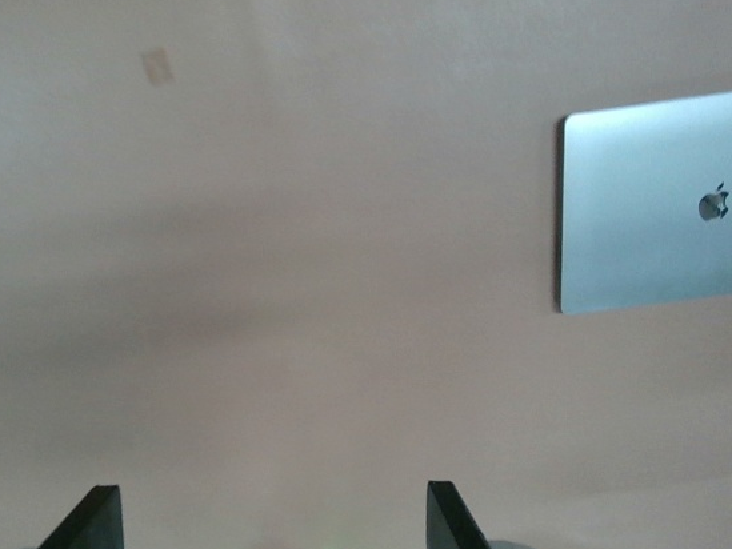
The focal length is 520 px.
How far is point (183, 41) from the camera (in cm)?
47.9
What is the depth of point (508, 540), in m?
0.685
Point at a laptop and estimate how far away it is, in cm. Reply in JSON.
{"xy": [647, 168], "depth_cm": 51.2}
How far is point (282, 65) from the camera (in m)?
0.486
